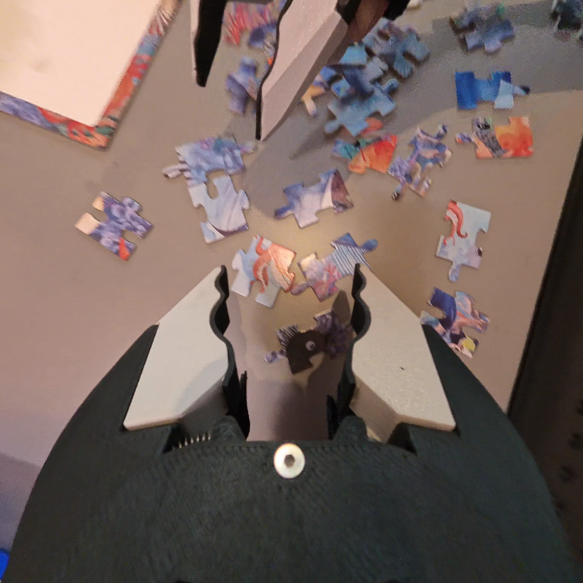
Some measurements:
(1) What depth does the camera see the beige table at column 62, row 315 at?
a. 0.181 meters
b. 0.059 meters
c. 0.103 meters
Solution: a
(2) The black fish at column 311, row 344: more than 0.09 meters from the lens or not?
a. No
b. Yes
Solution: b
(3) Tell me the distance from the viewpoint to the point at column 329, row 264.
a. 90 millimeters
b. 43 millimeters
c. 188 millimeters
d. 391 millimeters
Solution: c
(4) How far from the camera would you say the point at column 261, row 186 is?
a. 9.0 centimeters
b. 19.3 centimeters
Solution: b
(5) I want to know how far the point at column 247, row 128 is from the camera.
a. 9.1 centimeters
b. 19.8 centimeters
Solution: b
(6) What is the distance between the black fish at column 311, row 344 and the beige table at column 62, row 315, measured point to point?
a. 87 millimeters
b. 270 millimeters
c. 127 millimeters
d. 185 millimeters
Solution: d
